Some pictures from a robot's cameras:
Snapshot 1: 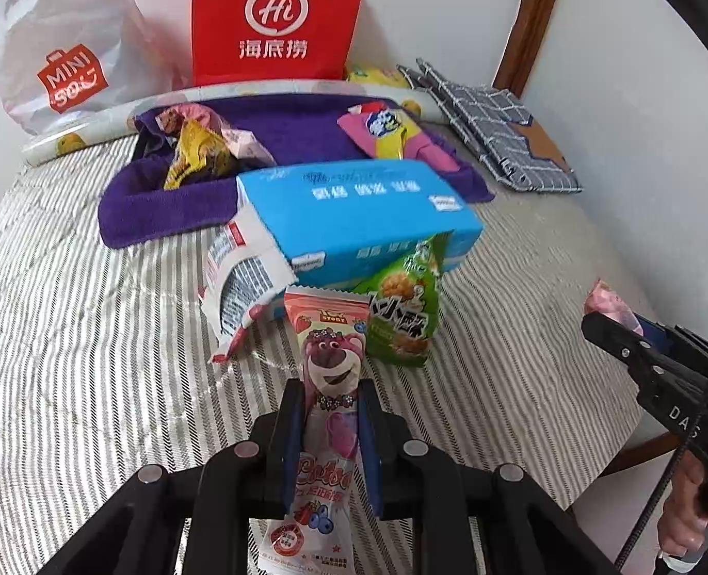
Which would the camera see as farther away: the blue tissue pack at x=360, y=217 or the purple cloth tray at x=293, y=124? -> the purple cloth tray
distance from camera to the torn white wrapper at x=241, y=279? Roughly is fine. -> 14 cm
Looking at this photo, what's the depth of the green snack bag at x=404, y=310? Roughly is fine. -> 18 cm
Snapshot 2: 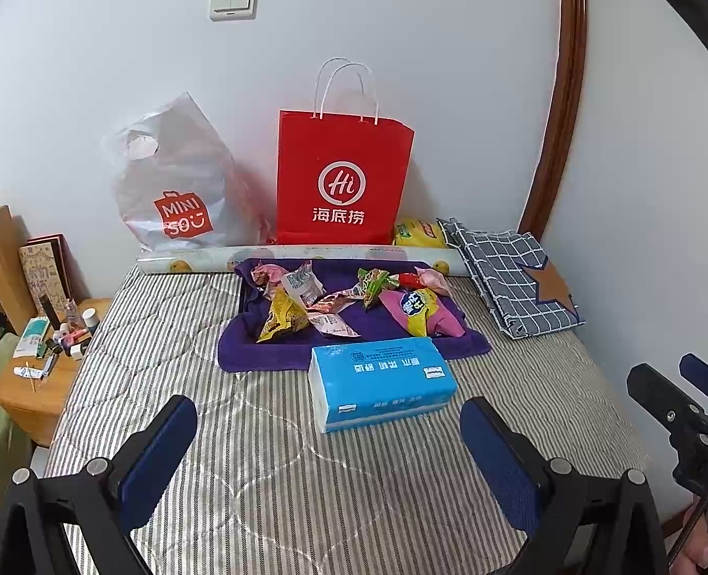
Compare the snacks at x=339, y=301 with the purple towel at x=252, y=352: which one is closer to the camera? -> the purple towel
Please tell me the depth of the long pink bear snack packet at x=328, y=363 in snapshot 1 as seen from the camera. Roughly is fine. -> 11 cm
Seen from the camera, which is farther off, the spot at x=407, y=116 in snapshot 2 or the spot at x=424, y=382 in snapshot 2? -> the spot at x=407, y=116 in snapshot 2
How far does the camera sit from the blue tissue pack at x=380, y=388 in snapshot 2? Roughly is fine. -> 32 cm
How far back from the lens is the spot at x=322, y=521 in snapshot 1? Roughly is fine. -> 9 cm
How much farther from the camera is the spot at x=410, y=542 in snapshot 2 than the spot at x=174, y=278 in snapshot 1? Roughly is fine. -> 4 cm
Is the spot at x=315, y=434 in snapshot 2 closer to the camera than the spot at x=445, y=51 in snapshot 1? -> yes
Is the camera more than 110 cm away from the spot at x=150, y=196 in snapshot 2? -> no
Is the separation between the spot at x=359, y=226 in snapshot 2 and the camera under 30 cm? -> no
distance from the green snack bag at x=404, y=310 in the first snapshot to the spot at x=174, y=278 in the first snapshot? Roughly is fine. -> 16 cm
